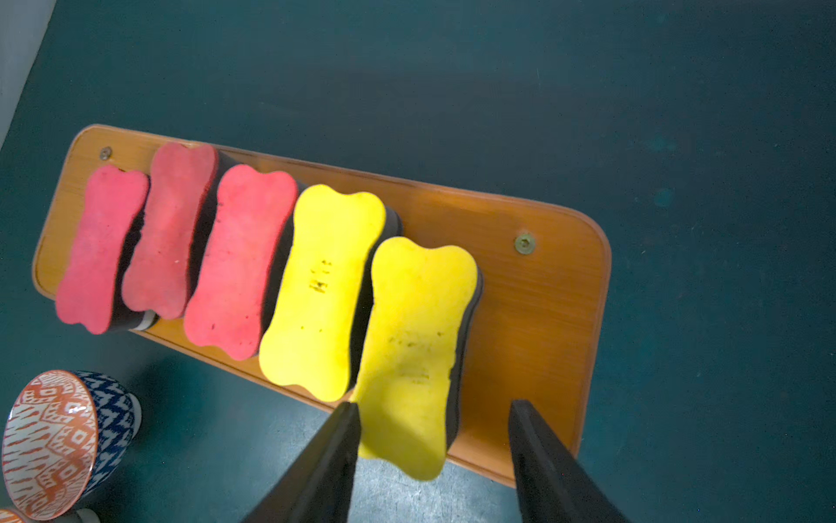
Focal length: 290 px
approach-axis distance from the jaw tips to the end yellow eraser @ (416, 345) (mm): 12
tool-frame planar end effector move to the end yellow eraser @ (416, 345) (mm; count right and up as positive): -7, 20
